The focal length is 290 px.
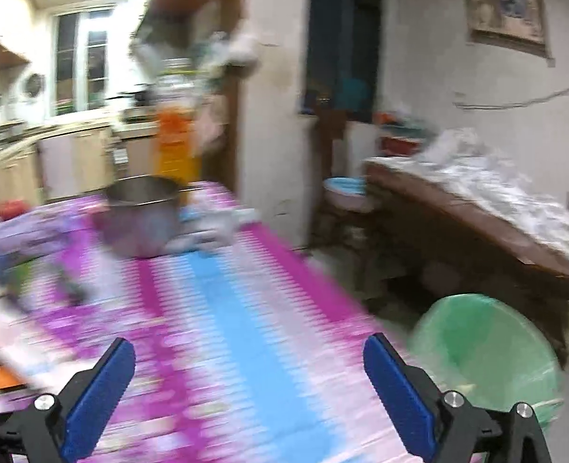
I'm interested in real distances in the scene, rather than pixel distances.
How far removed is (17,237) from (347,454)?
19.64 inches

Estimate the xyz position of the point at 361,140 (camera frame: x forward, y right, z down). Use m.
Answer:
(1.961, 0.560, -0.652)

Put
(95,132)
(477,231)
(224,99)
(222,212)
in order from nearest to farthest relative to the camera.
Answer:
1. (222,212)
2. (477,231)
3. (224,99)
4. (95,132)

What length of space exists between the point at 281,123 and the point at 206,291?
138.2cm

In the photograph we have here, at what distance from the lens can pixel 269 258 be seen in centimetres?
42.4

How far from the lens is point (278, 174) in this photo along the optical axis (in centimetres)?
166.7

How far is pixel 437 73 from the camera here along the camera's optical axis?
1.681 metres

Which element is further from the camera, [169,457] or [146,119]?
[146,119]

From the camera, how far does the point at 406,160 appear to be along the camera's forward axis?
1313mm

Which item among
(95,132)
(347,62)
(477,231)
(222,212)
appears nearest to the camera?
(222,212)

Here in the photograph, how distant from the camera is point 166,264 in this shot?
373 mm

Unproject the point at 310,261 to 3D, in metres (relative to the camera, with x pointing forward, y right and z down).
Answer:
(1.877, 0.174, 0.190)

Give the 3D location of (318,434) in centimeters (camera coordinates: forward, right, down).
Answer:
(18.7, 3.2, 15.7)

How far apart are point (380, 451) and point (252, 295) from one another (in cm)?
22.7

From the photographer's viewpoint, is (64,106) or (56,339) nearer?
(56,339)

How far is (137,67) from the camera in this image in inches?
103.02

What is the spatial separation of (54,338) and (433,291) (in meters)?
1.451

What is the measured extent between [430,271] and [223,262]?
1226mm

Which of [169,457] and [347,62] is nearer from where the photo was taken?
[169,457]

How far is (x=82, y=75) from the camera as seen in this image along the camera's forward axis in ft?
7.821

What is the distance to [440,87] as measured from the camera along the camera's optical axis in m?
1.698

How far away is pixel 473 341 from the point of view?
1.303 feet

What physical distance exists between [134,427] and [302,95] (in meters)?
1.699
